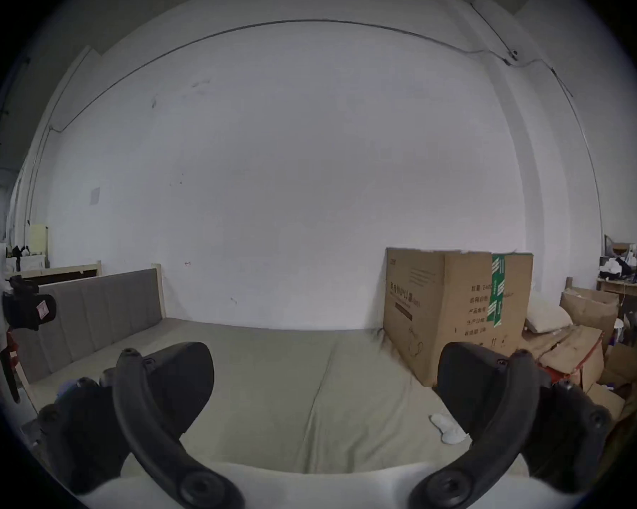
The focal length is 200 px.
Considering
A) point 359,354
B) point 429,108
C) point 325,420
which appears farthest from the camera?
point 429,108

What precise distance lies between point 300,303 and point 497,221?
5.064ft

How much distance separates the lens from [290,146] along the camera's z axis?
3.656 feet

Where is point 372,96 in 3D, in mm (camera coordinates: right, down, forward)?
(367, -1086, 1084)

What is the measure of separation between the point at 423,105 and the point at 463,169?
1.802 ft

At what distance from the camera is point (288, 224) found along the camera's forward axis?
1.141m

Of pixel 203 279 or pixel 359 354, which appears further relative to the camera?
pixel 203 279

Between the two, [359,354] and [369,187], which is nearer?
[359,354]

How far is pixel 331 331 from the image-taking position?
3.767 feet

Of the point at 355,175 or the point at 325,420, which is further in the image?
the point at 355,175

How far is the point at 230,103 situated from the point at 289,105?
17.80 inches

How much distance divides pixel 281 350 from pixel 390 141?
136.0 centimetres

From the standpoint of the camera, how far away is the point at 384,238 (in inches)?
45.14

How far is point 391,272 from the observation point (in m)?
1.068

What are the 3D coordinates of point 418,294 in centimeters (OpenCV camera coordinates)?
(39.5, 15.9, 72.7)

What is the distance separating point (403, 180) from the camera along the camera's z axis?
112.1 cm

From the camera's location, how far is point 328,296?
3.813ft

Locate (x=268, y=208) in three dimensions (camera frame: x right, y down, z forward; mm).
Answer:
(-291, -264, 1136)

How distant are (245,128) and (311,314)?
4.148 ft

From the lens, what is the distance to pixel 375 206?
1134mm

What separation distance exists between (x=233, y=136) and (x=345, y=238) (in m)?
0.989

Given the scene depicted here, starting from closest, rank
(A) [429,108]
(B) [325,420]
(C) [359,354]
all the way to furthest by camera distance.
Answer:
(B) [325,420], (C) [359,354], (A) [429,108]

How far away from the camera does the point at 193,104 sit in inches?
43.00
